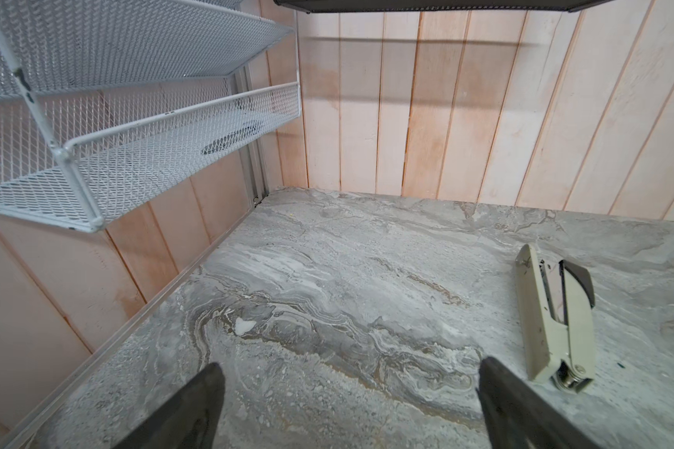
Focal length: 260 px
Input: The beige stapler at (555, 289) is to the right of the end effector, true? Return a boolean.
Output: true
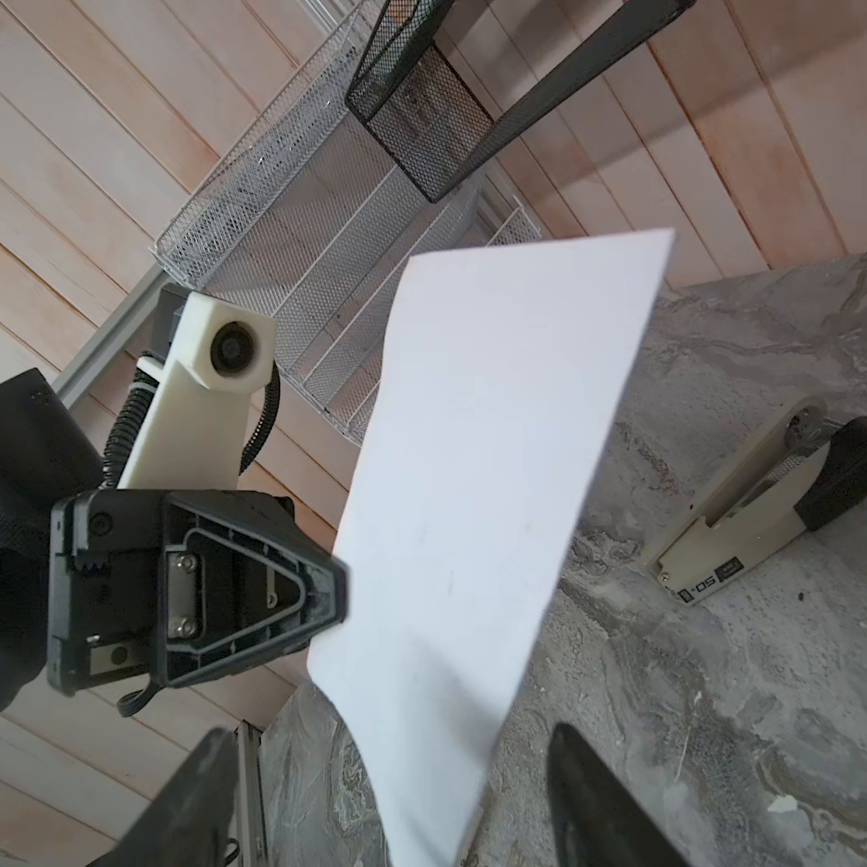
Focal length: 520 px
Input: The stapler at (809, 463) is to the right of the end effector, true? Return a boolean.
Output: true
